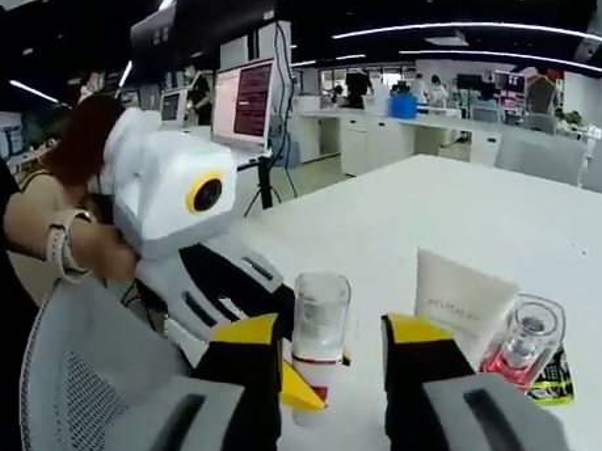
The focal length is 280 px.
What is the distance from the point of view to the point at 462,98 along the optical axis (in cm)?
427.4

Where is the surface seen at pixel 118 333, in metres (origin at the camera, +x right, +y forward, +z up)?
(-0.193, 0.228, -0.118)

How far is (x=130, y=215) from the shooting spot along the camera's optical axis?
0.135 meters

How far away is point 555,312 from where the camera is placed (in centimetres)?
9.8

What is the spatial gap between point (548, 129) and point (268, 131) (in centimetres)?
385.6

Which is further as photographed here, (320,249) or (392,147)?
(392,147)

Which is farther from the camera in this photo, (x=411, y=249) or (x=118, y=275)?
(x=411, y=249)

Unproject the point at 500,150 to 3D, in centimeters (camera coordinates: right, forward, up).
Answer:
(89.0, 97.1, 32.0)

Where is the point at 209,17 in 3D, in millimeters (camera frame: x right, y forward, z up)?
(-267, 553, 537)

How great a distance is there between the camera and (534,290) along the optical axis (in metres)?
0.307

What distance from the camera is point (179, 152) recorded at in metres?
0.133

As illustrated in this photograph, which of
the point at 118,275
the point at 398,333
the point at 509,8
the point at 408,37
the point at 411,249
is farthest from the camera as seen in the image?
the point at 408,37

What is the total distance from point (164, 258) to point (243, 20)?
0.543m

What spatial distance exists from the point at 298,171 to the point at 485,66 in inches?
171.81

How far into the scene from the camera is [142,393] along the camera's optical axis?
232mm

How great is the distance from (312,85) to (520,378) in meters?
5.636

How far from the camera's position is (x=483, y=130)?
1.922m

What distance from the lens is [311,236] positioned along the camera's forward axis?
554 millimetres

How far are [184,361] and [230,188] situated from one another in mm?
253

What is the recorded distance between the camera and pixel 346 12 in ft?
12.355

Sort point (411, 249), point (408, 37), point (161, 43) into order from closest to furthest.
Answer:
point (411, 249) → point (161, 43) → point (408, 37)

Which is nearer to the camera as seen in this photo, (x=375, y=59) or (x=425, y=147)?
(x=425, y=147)

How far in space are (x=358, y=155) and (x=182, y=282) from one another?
121.11 inches
